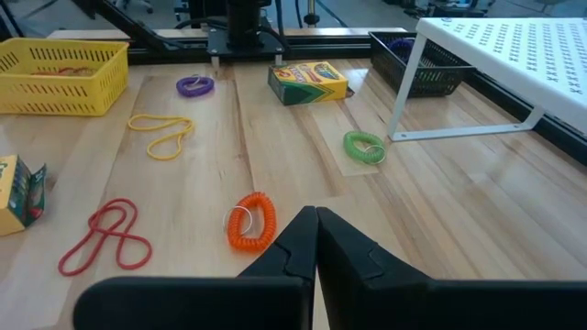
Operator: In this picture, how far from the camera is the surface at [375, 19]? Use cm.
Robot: Around 338 centimeters
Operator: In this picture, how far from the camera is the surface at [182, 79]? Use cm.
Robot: Around 44 centimeters
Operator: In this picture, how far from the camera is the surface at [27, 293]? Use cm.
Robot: Around 20 centimeters
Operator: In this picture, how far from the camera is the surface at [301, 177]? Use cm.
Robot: Around 31 centimeters
